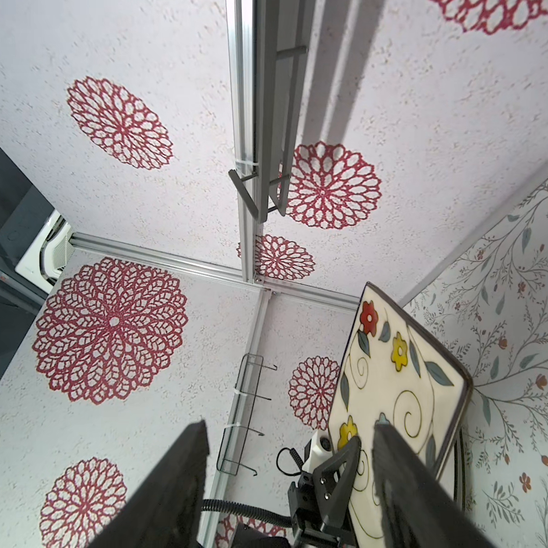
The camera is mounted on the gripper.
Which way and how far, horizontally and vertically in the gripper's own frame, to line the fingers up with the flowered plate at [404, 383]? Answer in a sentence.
It's 4.2 inches to the right and 5.0 inches down.
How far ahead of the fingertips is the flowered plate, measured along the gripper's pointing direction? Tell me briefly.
Approximately 5.7 inches.
